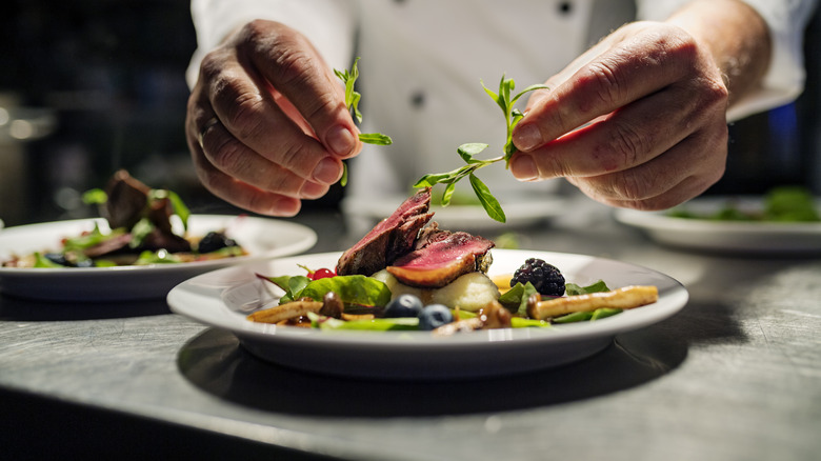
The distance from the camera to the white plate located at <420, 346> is 459 millimetres.
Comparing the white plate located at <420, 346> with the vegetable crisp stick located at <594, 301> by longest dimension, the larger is the white plate.
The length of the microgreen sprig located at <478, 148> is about 81 millimetres.
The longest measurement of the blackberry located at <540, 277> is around 28 millimetres.
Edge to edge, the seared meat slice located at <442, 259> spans 31 millimetres.
